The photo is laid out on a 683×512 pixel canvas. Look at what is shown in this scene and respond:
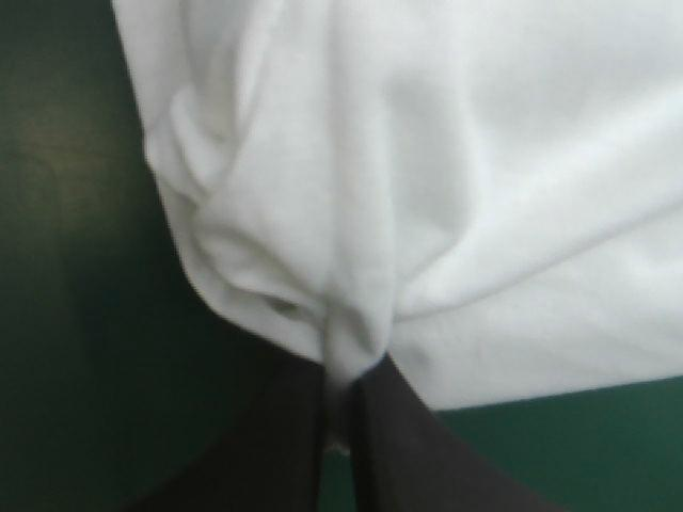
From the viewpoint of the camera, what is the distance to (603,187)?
10.3 cm

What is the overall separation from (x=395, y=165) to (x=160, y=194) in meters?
0.044

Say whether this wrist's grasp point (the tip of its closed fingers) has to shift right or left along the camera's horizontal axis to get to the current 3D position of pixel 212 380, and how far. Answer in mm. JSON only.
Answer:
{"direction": "left", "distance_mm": 28}

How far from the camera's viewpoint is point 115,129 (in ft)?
0.310

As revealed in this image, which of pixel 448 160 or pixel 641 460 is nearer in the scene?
pixel 448 160

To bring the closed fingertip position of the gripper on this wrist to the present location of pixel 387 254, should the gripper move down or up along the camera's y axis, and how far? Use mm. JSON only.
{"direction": "up", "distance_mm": 27}

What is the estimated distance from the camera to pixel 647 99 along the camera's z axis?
0.100 metres

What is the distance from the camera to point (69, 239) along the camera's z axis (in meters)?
0.100

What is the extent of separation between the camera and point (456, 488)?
0.063 meters

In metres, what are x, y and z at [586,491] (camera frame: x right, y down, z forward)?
(0.063, 0.067, 0.135)

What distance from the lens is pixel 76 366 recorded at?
4.31 inches

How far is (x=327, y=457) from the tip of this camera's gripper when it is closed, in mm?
23

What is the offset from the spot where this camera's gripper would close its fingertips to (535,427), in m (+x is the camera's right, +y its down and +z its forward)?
(0.046, 0.016, 0.007)

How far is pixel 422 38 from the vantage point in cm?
8.6

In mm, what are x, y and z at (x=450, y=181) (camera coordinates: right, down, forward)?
(20, -9, 95)

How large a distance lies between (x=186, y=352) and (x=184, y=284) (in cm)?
1.6

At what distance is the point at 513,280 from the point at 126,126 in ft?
0.260

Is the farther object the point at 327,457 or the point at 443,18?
the point at 327,457

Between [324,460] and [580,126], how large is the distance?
0.301ft

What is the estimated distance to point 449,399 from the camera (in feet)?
0.383

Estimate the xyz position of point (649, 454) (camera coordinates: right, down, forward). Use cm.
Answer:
(7.8, 5.7, 13.4)

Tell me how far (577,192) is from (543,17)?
3.3 cm

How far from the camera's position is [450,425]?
0.408ft

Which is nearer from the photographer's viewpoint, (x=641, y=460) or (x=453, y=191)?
(x=453, y=191)
